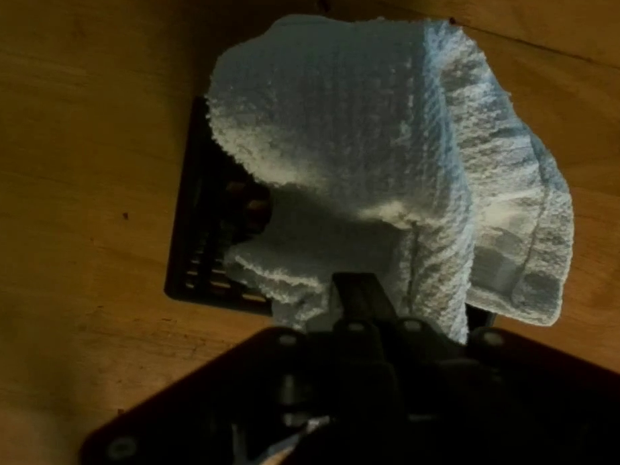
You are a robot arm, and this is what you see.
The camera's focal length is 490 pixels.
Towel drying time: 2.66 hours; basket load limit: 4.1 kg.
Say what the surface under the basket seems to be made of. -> It seems to be made of wood.
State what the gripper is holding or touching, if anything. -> The gripper appears to be at the pale, rumpled towel, though it's too dark to tell whether it has a grip on it.
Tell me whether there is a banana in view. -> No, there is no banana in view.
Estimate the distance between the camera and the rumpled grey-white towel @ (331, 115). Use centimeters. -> 17.3 cm
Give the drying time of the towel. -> The towel's drying time is 2.66 hours.
